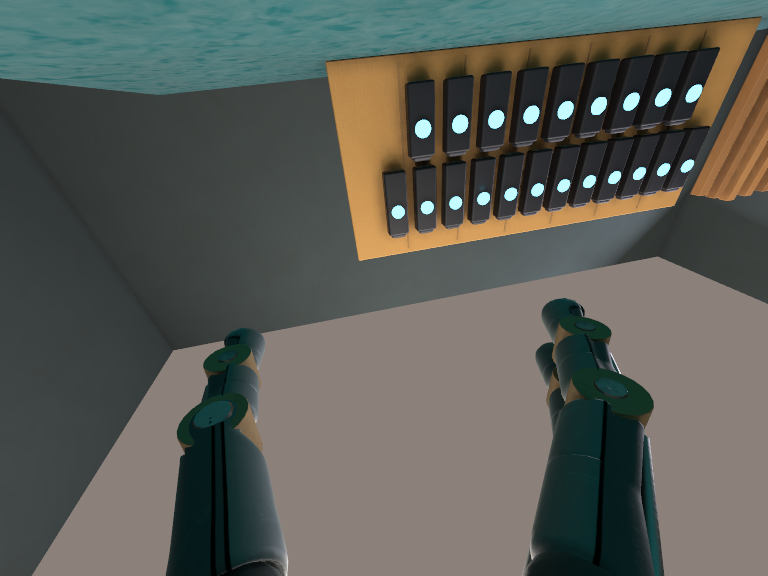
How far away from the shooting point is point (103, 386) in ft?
5.76

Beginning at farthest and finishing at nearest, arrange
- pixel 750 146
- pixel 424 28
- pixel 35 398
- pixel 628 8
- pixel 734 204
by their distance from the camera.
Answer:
1. pixel 734 204
2. pixel 35 398
3. pixel 750 146
4. pixel 628 8
5. pixel 424 28

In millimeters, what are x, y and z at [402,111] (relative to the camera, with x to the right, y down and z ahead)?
(57, -543, 863)

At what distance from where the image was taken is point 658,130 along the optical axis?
104.6cm

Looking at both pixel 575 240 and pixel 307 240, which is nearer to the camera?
pixel 307 240

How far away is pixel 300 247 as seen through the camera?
2.17 metres

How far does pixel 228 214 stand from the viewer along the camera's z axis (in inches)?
76.85

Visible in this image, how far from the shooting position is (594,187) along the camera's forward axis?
3.616 ft

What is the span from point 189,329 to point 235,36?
8.173 ft

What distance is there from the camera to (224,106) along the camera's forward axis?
164.0 cm

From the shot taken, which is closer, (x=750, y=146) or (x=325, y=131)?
(x=750, y=146)

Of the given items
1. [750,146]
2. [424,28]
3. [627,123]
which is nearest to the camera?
[424,28]

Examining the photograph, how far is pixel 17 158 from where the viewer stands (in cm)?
151.3

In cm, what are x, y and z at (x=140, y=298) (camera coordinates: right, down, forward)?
(-186.9, 8.1, 215.2)

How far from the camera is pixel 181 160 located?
68.48 inches

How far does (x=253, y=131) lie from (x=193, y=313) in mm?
1510

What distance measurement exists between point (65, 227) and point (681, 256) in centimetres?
492.1

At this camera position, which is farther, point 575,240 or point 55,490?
point 575,240

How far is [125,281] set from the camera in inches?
81.27

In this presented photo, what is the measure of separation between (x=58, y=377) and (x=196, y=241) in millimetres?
1040

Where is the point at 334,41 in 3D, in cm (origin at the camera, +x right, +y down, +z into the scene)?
(-10.0, -50.0, 56.9)

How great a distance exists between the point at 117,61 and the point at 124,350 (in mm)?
2126

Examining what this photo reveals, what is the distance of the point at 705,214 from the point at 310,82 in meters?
3.42
